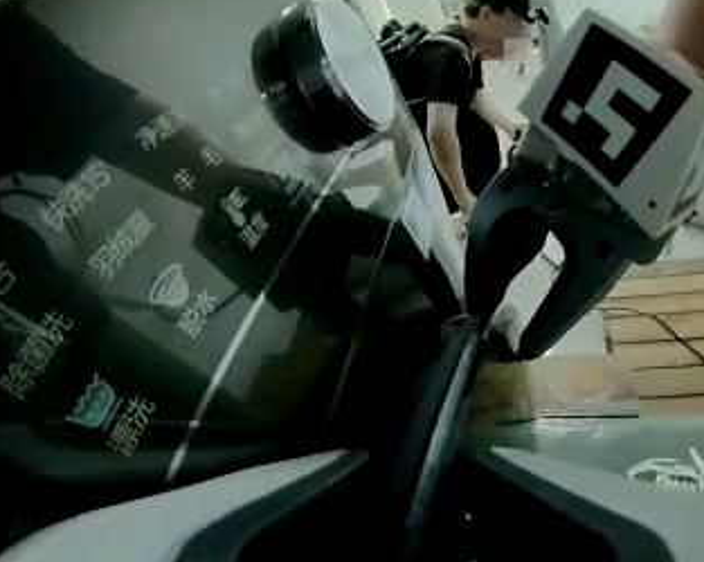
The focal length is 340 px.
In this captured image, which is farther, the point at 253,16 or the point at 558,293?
the point at 558,293

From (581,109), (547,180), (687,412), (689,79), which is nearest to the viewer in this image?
(689,79)

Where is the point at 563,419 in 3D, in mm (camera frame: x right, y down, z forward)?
(480, 328, 655)

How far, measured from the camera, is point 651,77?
8.7 centimetres

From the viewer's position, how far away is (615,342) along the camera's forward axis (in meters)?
0.821

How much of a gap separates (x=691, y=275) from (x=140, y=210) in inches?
57.31

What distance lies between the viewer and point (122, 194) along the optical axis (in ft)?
0.217

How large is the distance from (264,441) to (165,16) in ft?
0.386

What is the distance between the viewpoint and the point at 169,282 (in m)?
0.072

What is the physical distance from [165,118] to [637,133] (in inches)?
6.36

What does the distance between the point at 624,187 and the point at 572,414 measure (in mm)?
757

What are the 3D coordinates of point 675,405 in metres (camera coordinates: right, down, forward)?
(0.787, 0.318, 0.575)

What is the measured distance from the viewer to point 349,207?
0.136 metres

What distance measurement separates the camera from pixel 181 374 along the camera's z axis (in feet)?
0.231

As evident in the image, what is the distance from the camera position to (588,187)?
5.58 inches

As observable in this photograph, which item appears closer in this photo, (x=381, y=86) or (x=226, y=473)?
(x=226, y=473)

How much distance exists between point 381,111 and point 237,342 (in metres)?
0.113

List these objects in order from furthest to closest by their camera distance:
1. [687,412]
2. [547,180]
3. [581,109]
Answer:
[687,412]
[547,180]
[581,109]

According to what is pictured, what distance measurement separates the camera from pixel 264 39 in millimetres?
111

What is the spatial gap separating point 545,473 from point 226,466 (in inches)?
3.56

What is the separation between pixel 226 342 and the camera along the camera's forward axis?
0.081 meters

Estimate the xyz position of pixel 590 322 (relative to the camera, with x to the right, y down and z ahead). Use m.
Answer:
(0.804, 0.143, 0.969)

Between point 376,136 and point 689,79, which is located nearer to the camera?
point 689,79
